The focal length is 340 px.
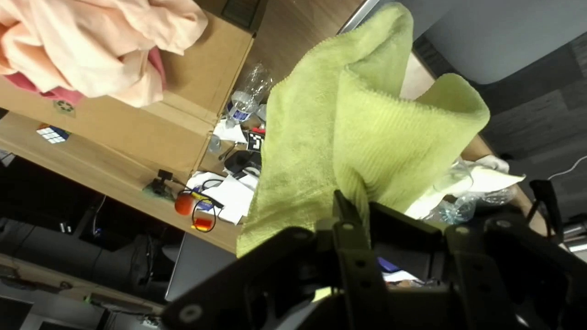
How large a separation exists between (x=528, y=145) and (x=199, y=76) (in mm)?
1947

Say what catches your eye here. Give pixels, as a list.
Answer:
- green towel [300,138]

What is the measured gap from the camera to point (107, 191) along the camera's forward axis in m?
1.32

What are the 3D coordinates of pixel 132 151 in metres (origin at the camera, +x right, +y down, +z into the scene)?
(-0.307, -0.029, 0.634)

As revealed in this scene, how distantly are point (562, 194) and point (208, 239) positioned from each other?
7.050 ft

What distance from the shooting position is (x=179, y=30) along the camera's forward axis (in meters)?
0.38

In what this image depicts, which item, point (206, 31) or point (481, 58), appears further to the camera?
point (481, 58)

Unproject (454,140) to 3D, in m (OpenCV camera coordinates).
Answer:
(0.069, -0.012, 0.146)

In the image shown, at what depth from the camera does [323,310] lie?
88 millimetres

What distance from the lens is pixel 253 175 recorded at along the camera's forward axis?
1.04m

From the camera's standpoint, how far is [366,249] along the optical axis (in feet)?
0.35

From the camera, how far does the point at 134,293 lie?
3.12 meters

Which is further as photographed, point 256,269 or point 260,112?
point 260,112

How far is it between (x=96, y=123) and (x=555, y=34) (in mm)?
1005

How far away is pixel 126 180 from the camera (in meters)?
1.24

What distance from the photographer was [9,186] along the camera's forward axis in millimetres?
2094

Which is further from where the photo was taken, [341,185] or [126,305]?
[126,305]

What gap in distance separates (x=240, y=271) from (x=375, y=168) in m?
0.08
